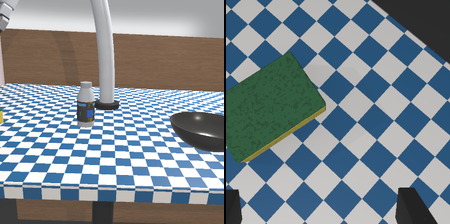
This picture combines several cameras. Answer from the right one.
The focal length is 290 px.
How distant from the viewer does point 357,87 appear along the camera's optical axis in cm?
34.1

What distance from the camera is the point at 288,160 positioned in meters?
0.325

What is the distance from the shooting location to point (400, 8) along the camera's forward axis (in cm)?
129.3

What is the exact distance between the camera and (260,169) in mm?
323

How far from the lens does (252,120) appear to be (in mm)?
290

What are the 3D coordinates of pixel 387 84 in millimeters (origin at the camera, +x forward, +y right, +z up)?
(343, 59, 32)

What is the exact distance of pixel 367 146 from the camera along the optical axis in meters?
0.331

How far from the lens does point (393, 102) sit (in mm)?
340

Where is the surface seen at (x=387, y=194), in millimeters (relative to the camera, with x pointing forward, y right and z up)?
(324, 54, -91)

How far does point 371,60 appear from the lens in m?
0.346

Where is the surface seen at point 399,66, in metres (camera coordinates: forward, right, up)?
(0.347, 0.074, 0.055)

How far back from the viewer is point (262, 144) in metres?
0.287

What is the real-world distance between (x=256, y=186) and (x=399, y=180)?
0.159 metres
